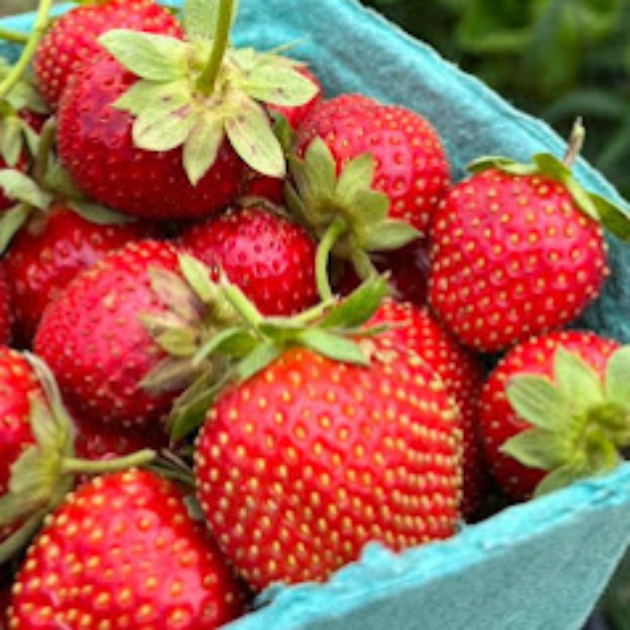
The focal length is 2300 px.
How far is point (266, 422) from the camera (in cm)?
26.8
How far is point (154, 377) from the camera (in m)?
0.28
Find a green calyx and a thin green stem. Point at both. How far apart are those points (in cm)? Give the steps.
Green calyx: at (242, 337), depth ≈ 27.7 cm
Thin green stem: at (38, 19), depth ≈ 31.9 cm
Difference across the image ≈ 4.8 cm
Depth difference = 31.9 - 27.7 = 4.2 cm
Distance = sqrt(difference across the image^2 + depth difference^2) = sqrt(4.8^2 + 4.2^2) = 6.4 cm
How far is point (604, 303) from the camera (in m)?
0.31
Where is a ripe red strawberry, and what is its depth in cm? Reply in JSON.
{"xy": [326, 464], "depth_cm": 26.8}
